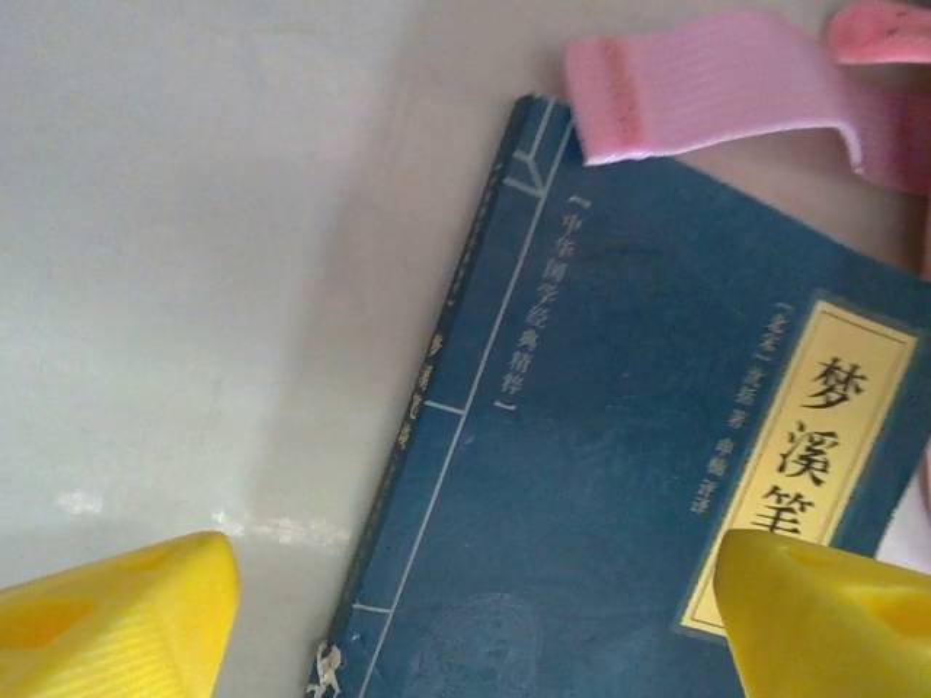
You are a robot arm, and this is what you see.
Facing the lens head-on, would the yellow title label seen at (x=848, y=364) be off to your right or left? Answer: Left.
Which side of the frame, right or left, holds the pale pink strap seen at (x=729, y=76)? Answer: Right.
